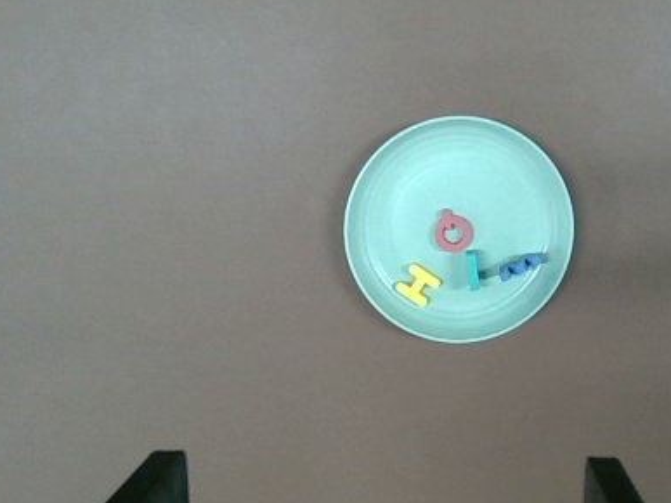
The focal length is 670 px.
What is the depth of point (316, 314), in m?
0.620
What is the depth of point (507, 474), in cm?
65.2
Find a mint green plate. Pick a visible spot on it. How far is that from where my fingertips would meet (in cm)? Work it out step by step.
Where the fingertips would meet: pixel (388, 490), depth ≈ 16.4 cm
Mint green plate: pixel (472, 167), depth ≈ 59.9 cm
Forward = object depth − fingertip depth = 59.9 − 16.4 = 43.5 cm
Right of the fingertips ≈ 4.8 cm
Down from the fingertips ≈ -12.4 cm
Total distance = √(forward² + right² + down²) = √(43.5² + 4.8² + (-12.4)²) = 45.5 cm
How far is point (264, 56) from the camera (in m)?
0.581
